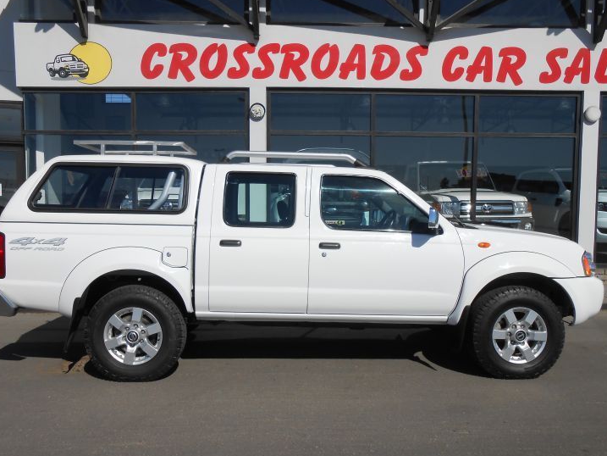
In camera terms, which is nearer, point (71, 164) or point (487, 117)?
point (71, 164)

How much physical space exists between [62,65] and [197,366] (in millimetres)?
6747

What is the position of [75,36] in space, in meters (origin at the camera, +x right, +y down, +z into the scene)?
(-3.92, -3.28, 9.53)

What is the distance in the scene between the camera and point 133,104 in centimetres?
978

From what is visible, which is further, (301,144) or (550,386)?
(301,144)

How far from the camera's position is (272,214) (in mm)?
4958

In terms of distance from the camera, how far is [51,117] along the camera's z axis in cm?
990

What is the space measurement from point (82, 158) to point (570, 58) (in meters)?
8.50

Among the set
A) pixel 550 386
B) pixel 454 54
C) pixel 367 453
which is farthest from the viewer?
pixel 454 54

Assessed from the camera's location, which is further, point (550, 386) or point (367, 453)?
point (550, 386)

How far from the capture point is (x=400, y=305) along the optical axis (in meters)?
4.88

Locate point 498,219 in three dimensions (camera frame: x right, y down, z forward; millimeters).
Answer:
(3387, -154, 9768)

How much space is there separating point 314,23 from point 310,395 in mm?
7197

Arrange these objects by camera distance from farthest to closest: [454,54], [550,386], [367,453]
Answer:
[454,54] > [550,386] > [367,453]

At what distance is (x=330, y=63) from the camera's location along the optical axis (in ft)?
31.8

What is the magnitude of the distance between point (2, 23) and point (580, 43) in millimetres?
10363

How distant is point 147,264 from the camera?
186 inches

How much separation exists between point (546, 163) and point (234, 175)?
286 inches

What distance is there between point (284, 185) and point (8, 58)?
8015 mm

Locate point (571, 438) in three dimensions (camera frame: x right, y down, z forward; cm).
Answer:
(180, 142, 378)

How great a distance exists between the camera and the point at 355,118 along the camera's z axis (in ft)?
32.7

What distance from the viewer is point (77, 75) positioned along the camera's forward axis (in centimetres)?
960

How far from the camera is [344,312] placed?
488 cm
